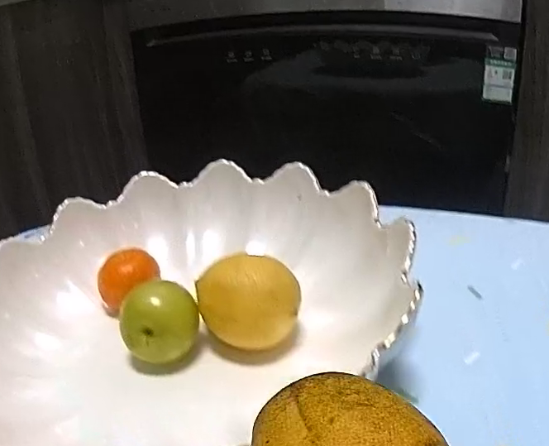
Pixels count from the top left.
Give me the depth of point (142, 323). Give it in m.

0.275

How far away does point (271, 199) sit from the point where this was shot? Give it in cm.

38.6

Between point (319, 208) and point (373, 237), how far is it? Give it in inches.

2.4

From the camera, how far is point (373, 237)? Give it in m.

0.309

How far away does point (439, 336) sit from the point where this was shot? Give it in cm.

29.7

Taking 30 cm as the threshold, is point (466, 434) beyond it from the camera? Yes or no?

no

